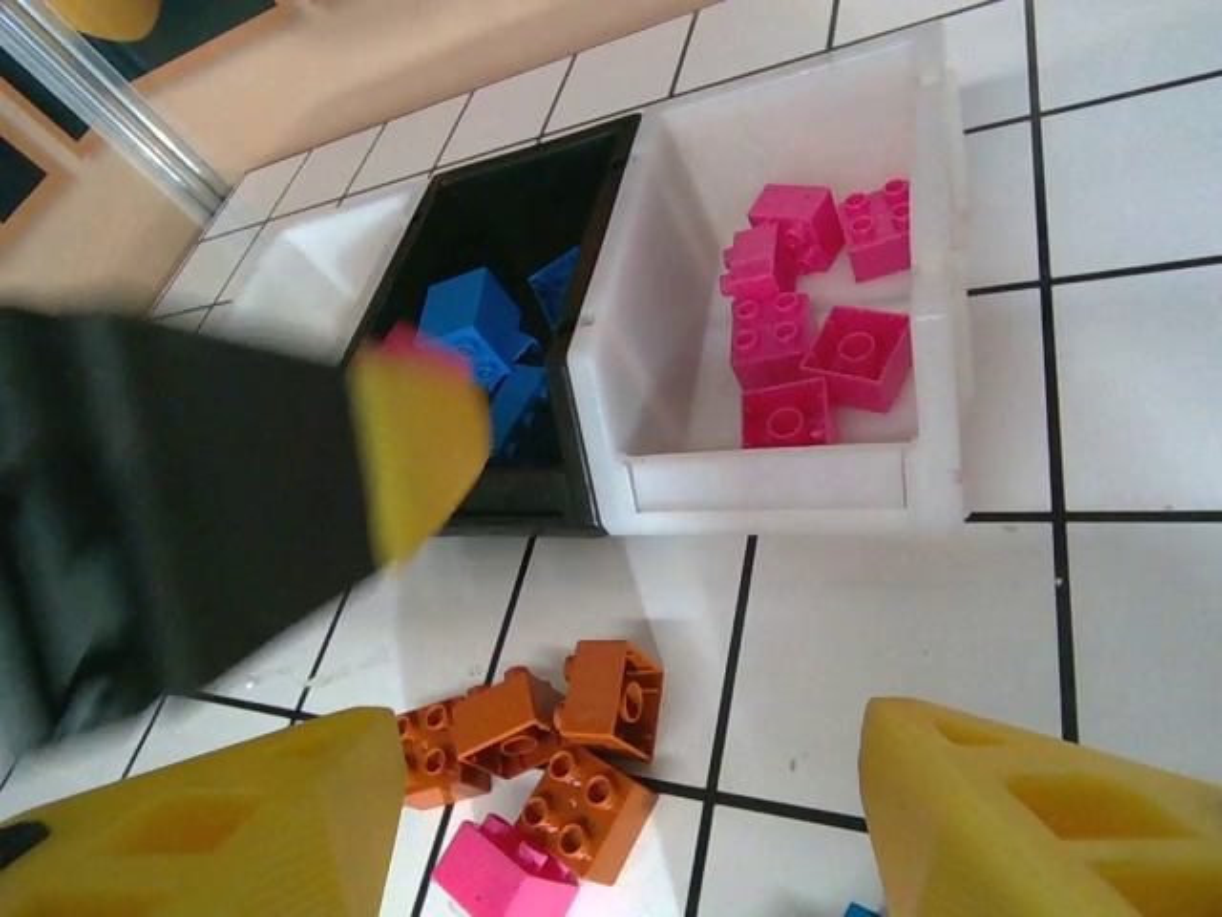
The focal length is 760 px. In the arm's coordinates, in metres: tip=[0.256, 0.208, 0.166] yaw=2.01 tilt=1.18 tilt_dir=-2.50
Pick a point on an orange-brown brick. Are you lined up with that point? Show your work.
Orange-brown brick: at (587, 810)
Going straight down, the gripper lands at: (882, 914)
Offset right in the picture ~ -0.078 m
Offset up in the picture ~ 0.031 m
Picture right, in the arm's axes = (cos(yaw), sin(yaw)) = (cos(2.01), sin(2.01)) = (-0.425, 0.905)
Picture up, in the arm's axes = (-sin(yaw), cos(yaw)) = (-0.905, -0.425)
Move = offset right * picture right + offset up * picture up = -0.078 * (-0.425, 0.905) + 0.031 * (-0.905, -0.425) = (0.005, -0.084) m
Goal = tip + move = (0.256, 0.208) + (0.005, -0.084) = (0.261, 0.124) m
Distance to move = sqrt(0.005**2 + (-0.084)**2) = 0.084 m
Lined up (within 0.02 m)? 0.084 >= 0.02, so no
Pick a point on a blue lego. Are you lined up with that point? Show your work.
Blue lego: at (548, 281)
Going straight down, the gripper lands at: (882, 914)
Offset right in the picture ~ -0.096 m
Offset up in the picture ~ 0.283 m
Picture right, in the arm's axes = (cos(yaw), sin(yaw)) = (cos(2.01), sin(2.01)) = (-0.425, 0.905)
Picture up, in the arm's axes = (-sin(yaw), cos(yaw)) = (-0.905, -0.425)
Move = offset right * picture right + offset up * picture up = -0.096 * (-0.425, 0.905) + 0.283 * (-0.905, -0.425) = (-0.215, -0.207) m
Goal = tip + move = (0.256, 0.208) + (-0.215, -0.207) = (0.041, 0.001) m
Distance to move = sqrt((-0.215)**2 + (-0.207)**2) = 0.298 m
Lined up (within 0.02 m)? 0.298 >= 0.02, so no
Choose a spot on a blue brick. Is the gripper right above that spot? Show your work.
Blue brick: at (468, 300)
Going straight down, the gripper lands at: (882, 914)
Offset right in the picture ~ -0.111 m
Offset up in the picture ~ 0.232 m
Picture right, in the arm's axes = (cos(yaw), sin(yaw)) = (cos(2.01), sin(2.01)) = (-0.425, 0.905)
Picture up, in the arm's axes = (-sin(yaw), cos(yaw)) = (-0.905, -0.425)
Move = offset right * picture right + offset up * picture up = -0.111 * (-0.425, 0.905) + 0.232 * (-0.905, -0.425) = (-0.163, -0.199) m
Goal = tip + move = (0.256, 0.208) + (-0.163, -0.199) = (0.093, 0.009) m
Distance to move = sqrt((-0.163)**2 + (-0.199)**2) = 0.257 m
Lined up (within 0.02 m)? 0.257 >= 0.02, so no
